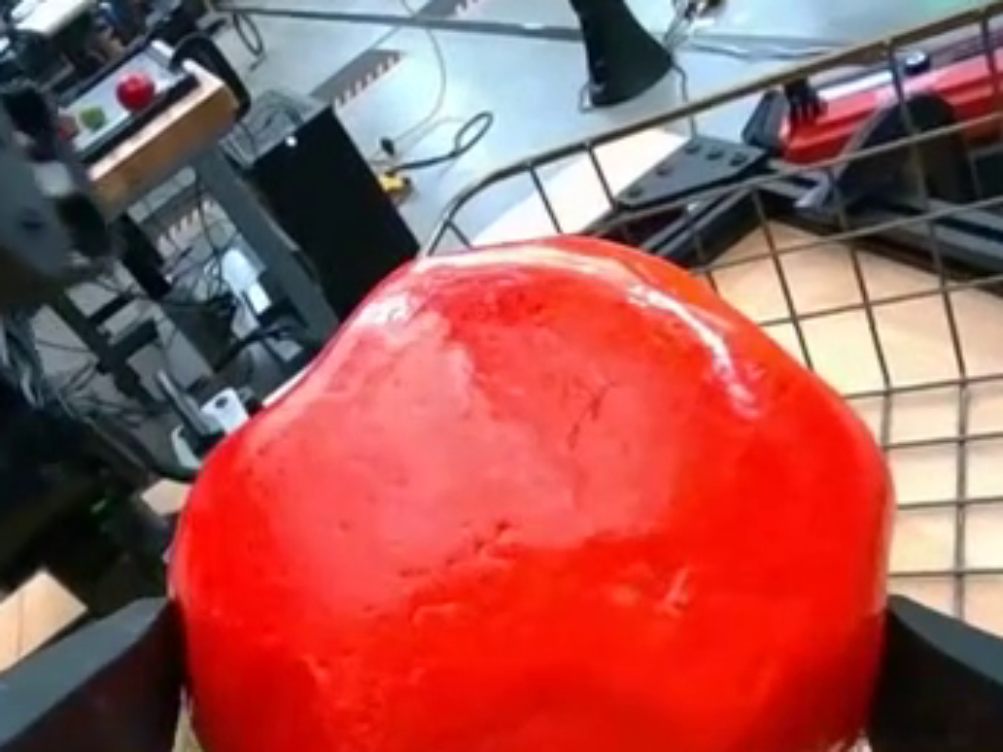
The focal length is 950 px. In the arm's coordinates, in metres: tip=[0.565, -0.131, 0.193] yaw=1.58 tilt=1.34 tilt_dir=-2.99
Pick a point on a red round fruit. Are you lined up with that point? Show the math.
Red round fruit: pixel (537, 596)
Going straight down, the gripper lands at: (521, 640)
Offset right in the image ≈ 0.010 m
Offset up in the image ≈ -0.014 m (measured parallel to the ground, though from here the point appears above the landing spot)
Image right, in the arm's axes = (cos(yaw), sin(yaw)) = (cos(1.58), sin(1.58)) = (-0.009, 1.000)
Image up, in the arm's axes = (-sin(yaw), cos(yaw)) = (-1.000, -0.009)
Move = offset right × image right + offset up × image up = 0.010 × (-0.009, 1.000) + (-0.014) × (-1.000, -0.009) = (0.014, 0.010) m
Target = tip + move = (0.565, -0.131) + (0.014, 0.010) = (0.579, -0.121) m
Length of the move = √(0.014² + 0.010²) = 0.017 m
Lined up (within 0.02 m)? 0.017 < 0.02, so yes
